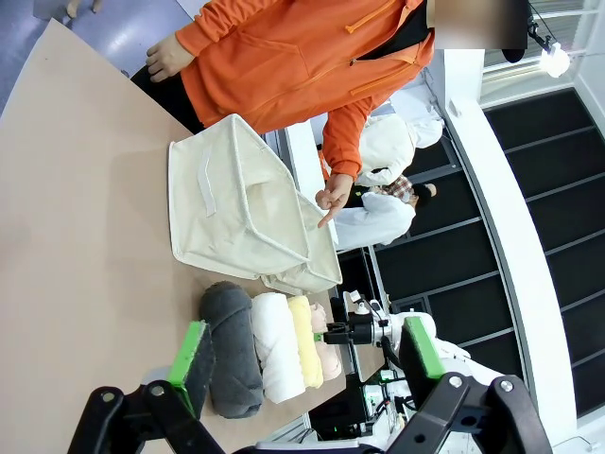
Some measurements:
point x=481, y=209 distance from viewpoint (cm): 405
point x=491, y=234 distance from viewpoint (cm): 393
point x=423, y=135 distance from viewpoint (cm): 232
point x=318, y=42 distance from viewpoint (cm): 61
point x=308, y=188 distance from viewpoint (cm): 150
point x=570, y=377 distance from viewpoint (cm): 282
